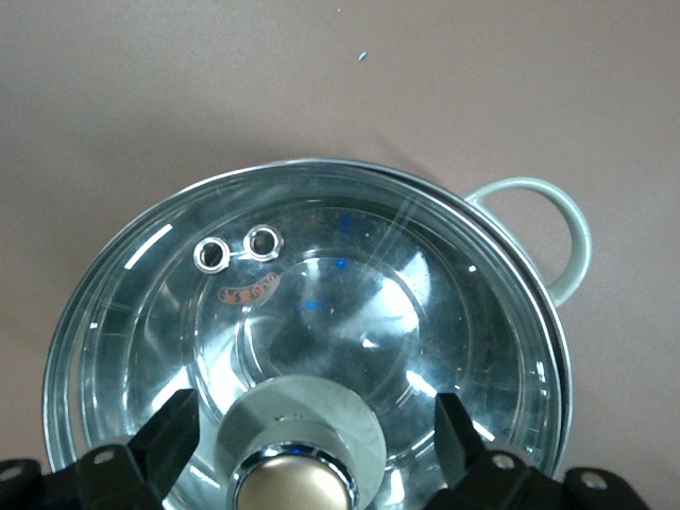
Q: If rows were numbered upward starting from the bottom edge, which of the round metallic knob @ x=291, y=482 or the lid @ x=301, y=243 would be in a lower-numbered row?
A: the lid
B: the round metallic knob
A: B
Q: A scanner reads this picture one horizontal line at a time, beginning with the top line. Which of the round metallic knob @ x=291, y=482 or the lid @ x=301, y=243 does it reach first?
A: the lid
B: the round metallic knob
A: A
